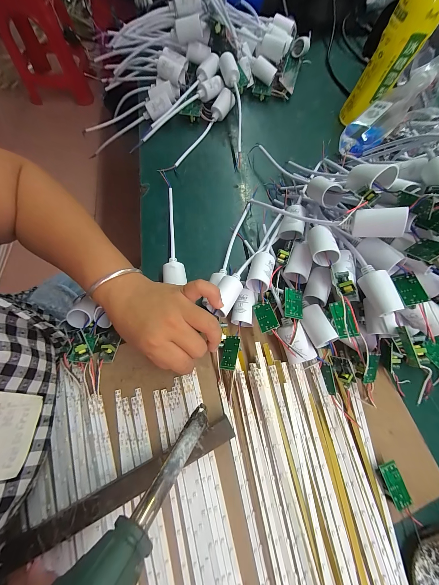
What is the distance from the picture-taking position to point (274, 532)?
0.207m

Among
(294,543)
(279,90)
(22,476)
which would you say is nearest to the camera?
(22,476)

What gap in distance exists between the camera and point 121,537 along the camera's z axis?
0.414ft

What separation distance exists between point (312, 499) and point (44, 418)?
264 millimetres

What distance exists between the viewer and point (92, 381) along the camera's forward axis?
250 mm

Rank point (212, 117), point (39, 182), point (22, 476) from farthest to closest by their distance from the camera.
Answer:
1. point (212, 117)
2. point (39, 182)
3. point (22, 476)

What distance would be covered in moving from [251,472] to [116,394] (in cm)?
16.5

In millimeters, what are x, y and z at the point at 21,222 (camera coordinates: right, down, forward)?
(-210, -75, 232)

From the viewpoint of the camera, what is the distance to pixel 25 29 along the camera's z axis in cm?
154.5

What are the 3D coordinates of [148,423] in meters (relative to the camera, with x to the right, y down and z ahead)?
(-0.077, 0.142, 0.238)

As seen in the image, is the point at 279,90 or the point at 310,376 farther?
the point at 279,90

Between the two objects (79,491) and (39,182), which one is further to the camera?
(39,182)

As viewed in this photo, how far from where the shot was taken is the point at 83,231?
249 millimetres

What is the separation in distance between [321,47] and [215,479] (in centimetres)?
86.4

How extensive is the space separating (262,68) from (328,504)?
2.271ft

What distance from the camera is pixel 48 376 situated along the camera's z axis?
0.211 m

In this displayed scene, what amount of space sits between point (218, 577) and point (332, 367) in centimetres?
22.3

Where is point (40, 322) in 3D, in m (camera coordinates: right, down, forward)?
(-0.167, 0.028, 0.204)

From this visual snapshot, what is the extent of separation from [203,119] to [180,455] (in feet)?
1.716

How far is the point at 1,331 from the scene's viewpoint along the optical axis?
0.610 feet

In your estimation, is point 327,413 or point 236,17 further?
point 236,17

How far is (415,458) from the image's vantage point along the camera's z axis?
0.244 metres

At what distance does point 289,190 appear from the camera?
360 mm
